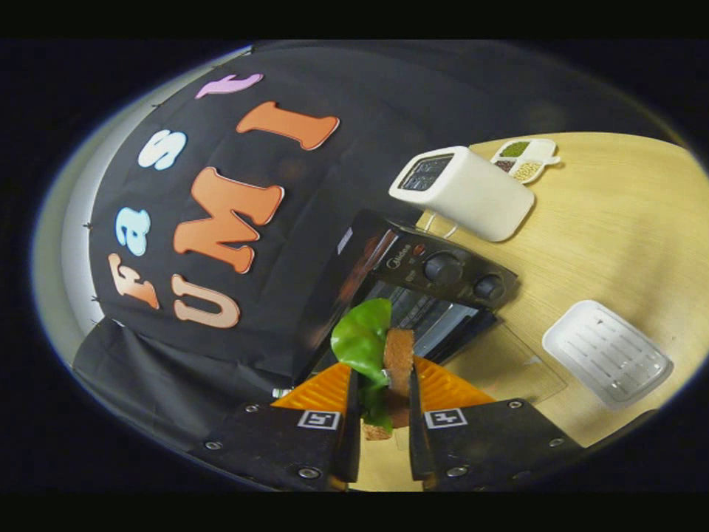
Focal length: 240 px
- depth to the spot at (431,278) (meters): 0.227
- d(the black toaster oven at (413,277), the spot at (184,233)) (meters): 0.738
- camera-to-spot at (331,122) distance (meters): 0.537
